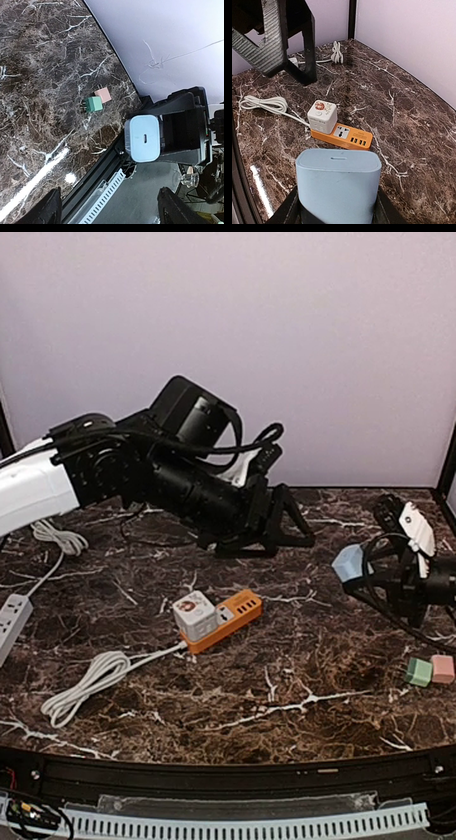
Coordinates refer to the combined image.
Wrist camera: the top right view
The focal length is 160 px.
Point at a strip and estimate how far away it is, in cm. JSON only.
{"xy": [348, 136], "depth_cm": 39.2}
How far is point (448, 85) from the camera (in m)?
0.517
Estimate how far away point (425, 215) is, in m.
0.279
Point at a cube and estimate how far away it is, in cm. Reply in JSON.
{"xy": [322, 116], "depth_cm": 35.7}
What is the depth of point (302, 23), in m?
0.141
